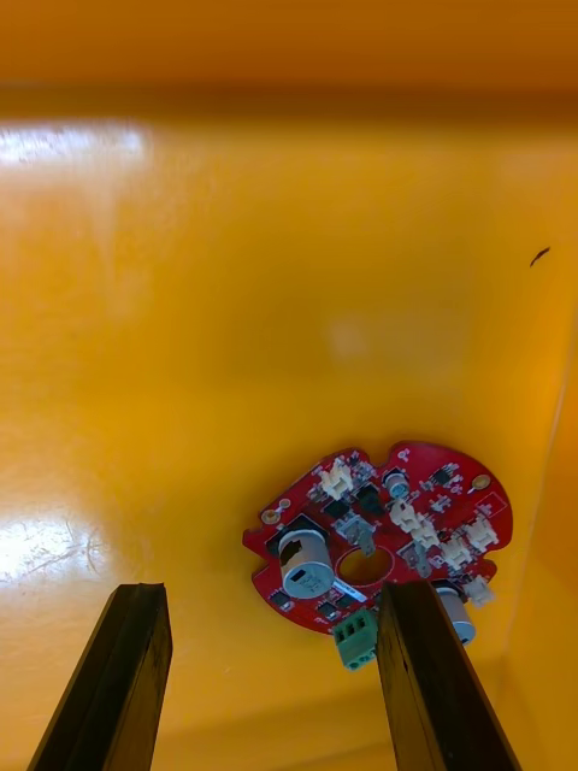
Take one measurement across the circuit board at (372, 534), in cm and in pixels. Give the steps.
True size ≈ 8.7 cm
Endpoints: (259, 556), (510, 508)
Size in pixels = √((510 − 259)² + (556 − 508)²) = 256 px
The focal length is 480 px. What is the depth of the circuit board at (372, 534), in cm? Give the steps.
Distance = focal length × true size ÷ size in pixels = 480 × 8.7 ÷ 256 = 16.3 cm
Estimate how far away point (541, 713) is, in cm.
19.6
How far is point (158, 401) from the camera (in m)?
0.138
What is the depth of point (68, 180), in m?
0.114
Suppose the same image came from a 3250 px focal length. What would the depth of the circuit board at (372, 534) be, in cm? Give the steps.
Distance = focal length × true size ÷ size in pixels = 3250 × 8.7 ÷ 256 = 110.4 cm
